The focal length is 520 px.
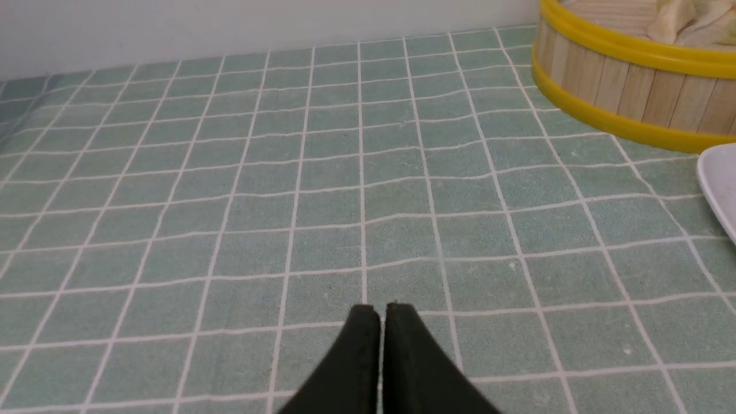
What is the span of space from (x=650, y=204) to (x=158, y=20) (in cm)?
48.6

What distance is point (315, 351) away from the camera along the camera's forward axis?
27.1 cm

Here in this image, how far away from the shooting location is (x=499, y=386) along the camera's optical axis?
0.248 metres

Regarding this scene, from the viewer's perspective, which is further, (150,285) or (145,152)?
(145,152)

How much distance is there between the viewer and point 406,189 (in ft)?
1.192

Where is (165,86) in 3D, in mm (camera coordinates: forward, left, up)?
(513, 202, 125)

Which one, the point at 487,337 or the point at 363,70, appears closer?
the point at 487,337

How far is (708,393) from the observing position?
0.236m

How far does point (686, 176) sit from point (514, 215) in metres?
0.121

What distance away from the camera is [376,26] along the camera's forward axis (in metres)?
0.548

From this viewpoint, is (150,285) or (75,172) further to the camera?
(75,172)

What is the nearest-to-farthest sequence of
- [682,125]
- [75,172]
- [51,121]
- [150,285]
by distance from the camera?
[150,285], [682,125], [75,172], [51,121]

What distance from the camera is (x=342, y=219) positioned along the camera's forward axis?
1.134 feet

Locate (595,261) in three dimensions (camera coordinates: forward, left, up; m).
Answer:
(0.299, -0.129, -0.028)

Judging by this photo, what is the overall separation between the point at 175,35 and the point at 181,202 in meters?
0.258

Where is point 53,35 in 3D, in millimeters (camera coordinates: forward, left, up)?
(543, 331, 185)

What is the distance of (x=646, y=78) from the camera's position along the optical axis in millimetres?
353

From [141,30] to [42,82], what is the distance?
117 mm

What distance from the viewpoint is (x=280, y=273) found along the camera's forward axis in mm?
314

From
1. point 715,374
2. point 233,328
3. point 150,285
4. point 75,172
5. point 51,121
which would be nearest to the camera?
point 715,374

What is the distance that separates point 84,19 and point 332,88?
0.275 meters

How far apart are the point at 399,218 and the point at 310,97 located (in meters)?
0.189

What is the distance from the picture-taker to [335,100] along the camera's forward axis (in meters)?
0.466
